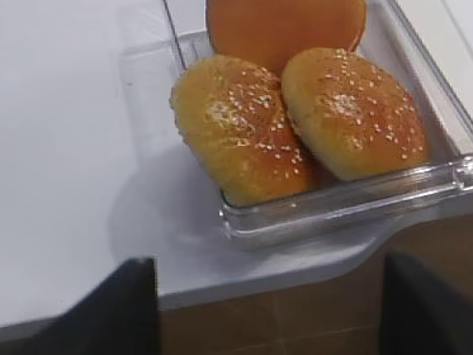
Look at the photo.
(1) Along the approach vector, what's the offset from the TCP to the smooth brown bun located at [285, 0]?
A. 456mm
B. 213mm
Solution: B
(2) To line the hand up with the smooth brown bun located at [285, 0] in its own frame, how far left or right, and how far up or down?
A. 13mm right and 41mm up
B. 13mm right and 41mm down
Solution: A
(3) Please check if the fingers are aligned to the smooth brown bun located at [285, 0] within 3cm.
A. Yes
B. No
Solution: B
